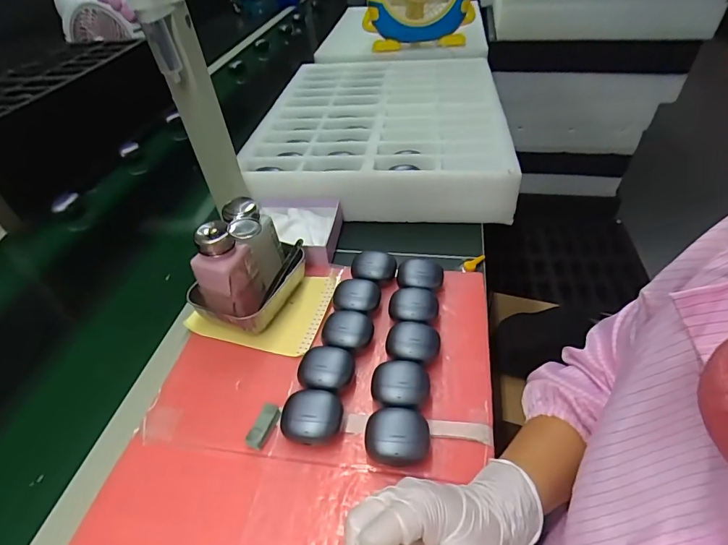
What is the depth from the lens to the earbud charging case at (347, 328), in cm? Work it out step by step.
Edge pixels: (321, 331), (373, 331)
Physical size across the view ≈ 5.9 cm
Size in the image = 373 - 321 = 52 px
Focal length ≈ 420 px
Depth = focal length * physical size / size in the image = 420 * 5.9 / 52 = 47.7 cm
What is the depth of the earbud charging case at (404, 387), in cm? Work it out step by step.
Edge pixels: (371, 384), (430, 384)
Physical size across the view ≈ 5.9 cm
Size in the image = 430 - 371 = 59 px
Depth = focal length * physical size / size in the image = 420 * 5.9 / 59 = 42.0 cm
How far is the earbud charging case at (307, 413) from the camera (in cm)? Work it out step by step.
Edge pixels: (281, 416), (343, 416)
Physical size across the view ≈ 5.9 cm
Size in the image = 343 - 281 = 62 px
Depth = focal length * physical size / size in the image = 420 * 5.9 / 62 = 40.0 cm
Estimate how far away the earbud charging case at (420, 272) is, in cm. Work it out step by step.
Edge pixels: (397, 274), (443, 274)
Physical size across the view ≈ 6.0 cm
Size in the image = 443 - 397 = 46 px
Depth = focal length * physical size / size in the image = 420 * 6.0 / 46 = 54.8 cm
